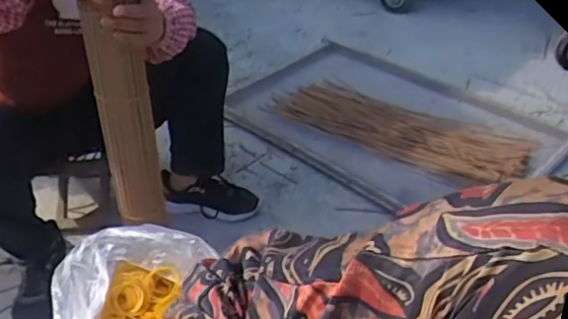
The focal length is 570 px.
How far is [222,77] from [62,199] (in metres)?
0.48

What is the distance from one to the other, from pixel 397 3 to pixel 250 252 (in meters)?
2.09

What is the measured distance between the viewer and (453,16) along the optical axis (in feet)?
6.93

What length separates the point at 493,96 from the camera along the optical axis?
1.76 meters

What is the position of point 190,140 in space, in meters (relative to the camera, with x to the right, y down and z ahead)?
(-0.203, -0.042, 1.249)

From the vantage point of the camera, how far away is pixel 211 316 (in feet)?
1.10

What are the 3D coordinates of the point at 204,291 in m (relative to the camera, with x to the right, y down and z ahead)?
(-0.047, 0.079, 0.342)

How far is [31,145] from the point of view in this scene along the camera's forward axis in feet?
3.83

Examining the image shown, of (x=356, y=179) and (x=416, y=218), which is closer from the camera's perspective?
(x=416, y=218)

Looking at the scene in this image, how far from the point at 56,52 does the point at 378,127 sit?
855 millimetres

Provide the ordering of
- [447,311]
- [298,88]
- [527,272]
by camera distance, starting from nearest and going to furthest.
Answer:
[527,272] < [447,311] < [298,88]

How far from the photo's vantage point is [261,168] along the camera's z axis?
1.45m

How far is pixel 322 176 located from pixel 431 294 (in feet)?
3.81

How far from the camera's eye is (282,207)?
1.34m

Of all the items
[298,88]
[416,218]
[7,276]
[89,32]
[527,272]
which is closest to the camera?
[527,272]

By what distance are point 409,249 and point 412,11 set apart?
207.3cm

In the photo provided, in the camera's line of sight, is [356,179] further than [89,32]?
Yes

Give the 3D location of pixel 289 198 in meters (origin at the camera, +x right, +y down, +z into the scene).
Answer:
(0.013, 0.093, 1.362)

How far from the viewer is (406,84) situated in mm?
1840

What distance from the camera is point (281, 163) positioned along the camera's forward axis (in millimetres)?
1462

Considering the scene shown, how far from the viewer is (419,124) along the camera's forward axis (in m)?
1.60

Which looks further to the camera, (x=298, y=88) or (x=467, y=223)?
(x=298, y=88)

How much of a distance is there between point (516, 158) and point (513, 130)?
18.6 cm
